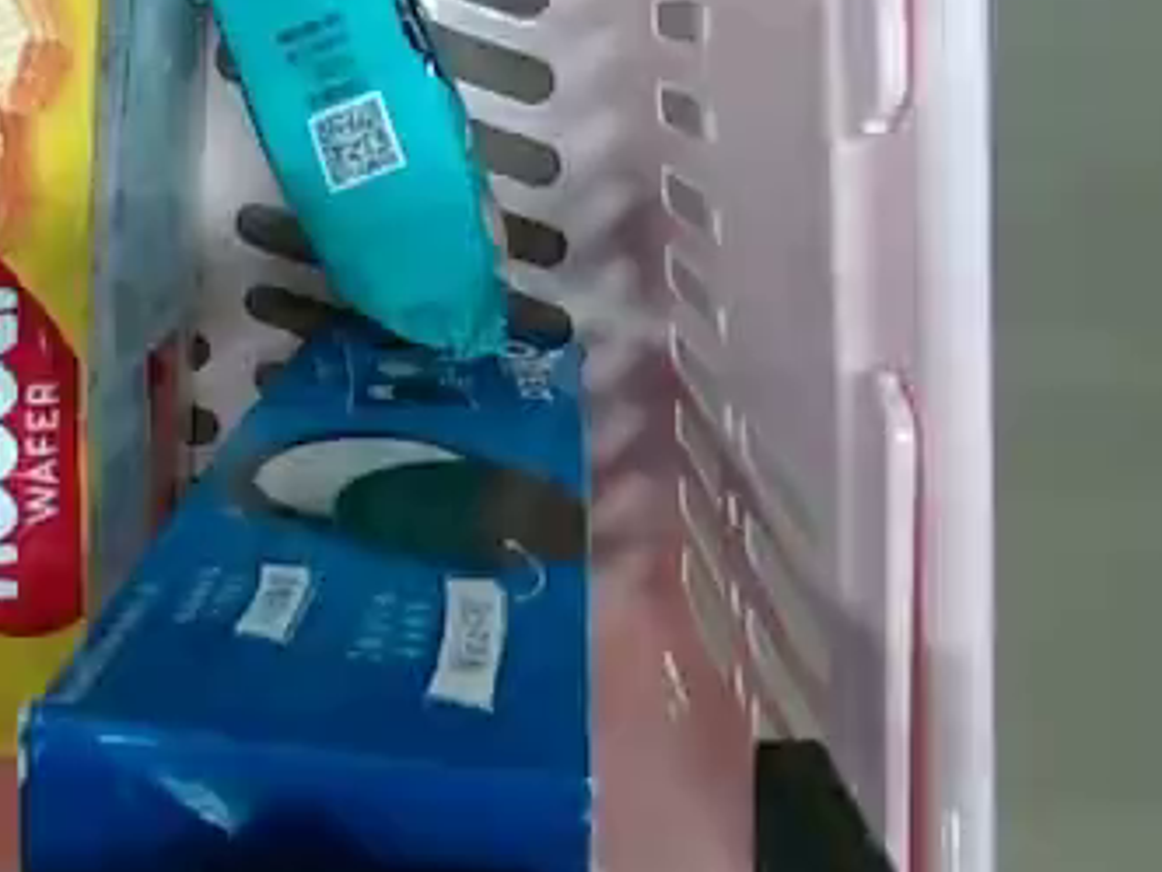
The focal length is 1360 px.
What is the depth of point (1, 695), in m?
0.23
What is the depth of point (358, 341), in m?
0.28
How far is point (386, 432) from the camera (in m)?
0.23
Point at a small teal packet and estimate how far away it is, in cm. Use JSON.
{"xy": [355, 106], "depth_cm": 24.9}
